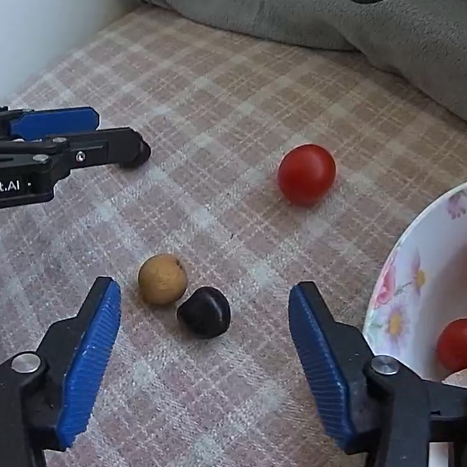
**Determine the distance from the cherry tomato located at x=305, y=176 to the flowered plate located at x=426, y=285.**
Roughly 0.084 m.

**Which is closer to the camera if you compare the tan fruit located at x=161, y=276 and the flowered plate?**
Should be the flowered plate.

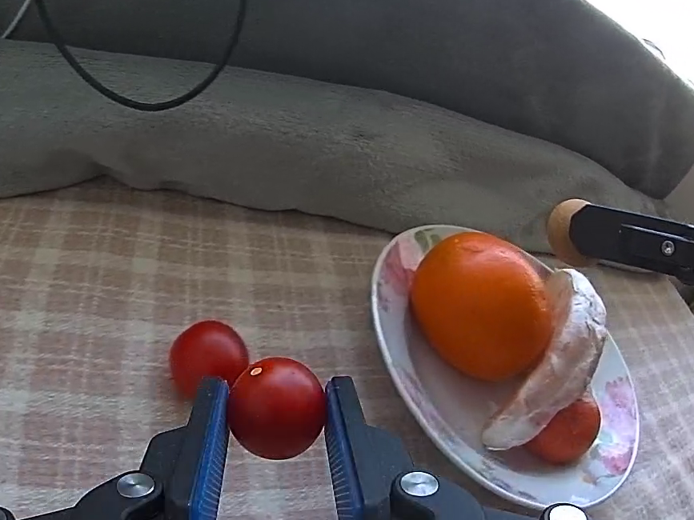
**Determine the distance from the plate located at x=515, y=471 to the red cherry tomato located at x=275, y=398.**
Roughly 0.149 m.

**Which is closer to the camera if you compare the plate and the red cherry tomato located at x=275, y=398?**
Should be the red cherry tomato.

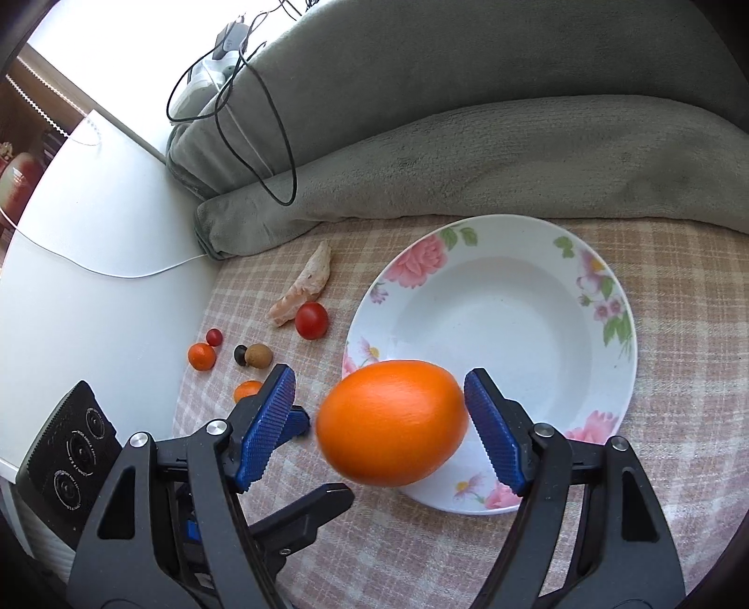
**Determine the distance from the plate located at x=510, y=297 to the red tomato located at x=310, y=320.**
Roughly 0.163 m.

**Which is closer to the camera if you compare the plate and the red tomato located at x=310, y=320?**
Should be the plate.

